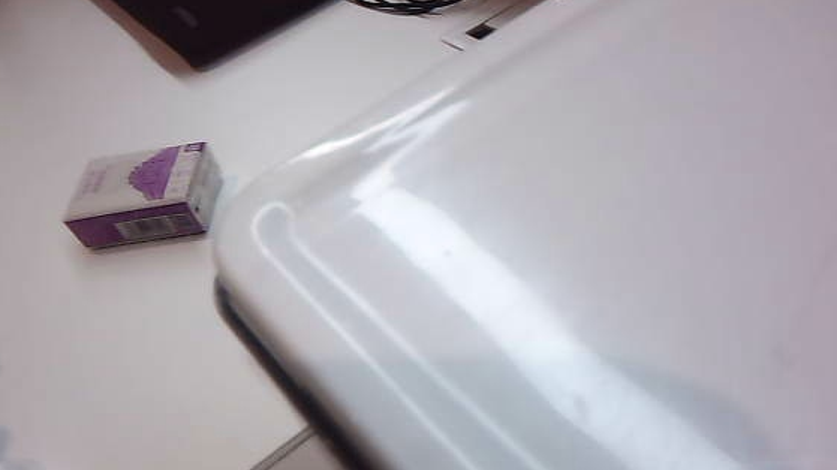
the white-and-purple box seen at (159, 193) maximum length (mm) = 84
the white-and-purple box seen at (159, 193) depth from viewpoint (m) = 0.37
